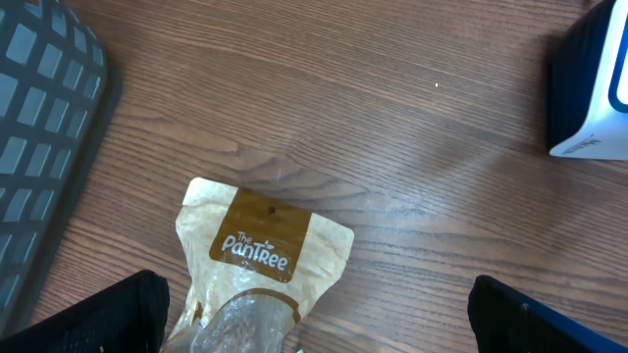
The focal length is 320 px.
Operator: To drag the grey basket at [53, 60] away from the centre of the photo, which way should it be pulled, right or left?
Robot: Left.
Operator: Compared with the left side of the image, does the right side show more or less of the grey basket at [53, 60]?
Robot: Less.
